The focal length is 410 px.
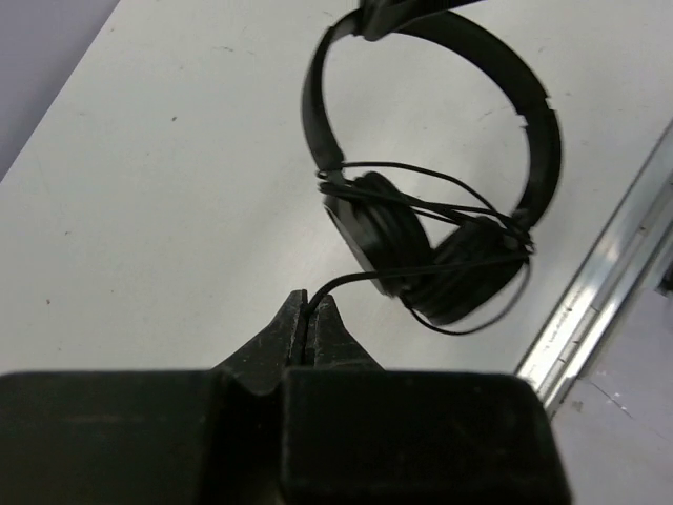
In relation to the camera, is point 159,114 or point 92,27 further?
point 92,27

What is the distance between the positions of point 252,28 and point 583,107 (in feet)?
1.273

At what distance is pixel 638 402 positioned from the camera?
1.049 ft

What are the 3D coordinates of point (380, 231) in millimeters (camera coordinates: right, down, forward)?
(27, -13, 219)

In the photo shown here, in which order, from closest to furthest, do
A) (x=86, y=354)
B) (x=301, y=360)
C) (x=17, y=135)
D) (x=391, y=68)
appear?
(x=301, y=360), (x=391, y=68), (x=86, y=354), (x=17, y=135)

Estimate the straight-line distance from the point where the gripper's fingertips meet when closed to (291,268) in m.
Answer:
0.287

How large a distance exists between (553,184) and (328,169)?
13.8 centimetres

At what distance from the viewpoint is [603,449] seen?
32.1 centimetres

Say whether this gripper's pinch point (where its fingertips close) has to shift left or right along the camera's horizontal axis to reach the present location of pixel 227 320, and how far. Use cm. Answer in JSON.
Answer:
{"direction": "left", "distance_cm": 10.3}

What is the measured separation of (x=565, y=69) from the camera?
38.9 cm

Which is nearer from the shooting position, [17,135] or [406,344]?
[406,344]

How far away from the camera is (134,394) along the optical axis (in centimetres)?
3.4

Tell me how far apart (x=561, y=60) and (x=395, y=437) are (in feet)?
1.532

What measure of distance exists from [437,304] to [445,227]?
0.585 ft

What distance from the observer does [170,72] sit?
0.543 m

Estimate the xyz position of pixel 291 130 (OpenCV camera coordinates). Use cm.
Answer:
(-4.2, -14.2, 46.8)

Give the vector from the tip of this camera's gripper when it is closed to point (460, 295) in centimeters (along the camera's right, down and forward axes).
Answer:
(7.8, 0.5, 7.9)

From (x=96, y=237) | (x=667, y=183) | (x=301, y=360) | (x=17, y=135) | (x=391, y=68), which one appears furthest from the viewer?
(x=17, y=135)

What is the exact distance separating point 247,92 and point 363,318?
0.306 m

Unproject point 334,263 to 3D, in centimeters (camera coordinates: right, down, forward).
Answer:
(0.7, 0.7, 42.1)

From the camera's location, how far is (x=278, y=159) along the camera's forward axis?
46.6 centimetres

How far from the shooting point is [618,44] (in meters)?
0.379

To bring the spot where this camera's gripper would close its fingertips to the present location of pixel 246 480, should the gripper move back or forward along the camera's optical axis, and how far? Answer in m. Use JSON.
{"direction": "back", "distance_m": 0.097}

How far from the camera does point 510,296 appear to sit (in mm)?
365

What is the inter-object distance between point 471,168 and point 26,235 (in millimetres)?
582

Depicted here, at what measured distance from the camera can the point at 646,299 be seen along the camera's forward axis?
0.331 meters

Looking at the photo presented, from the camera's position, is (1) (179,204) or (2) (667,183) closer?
(2) (667,183)
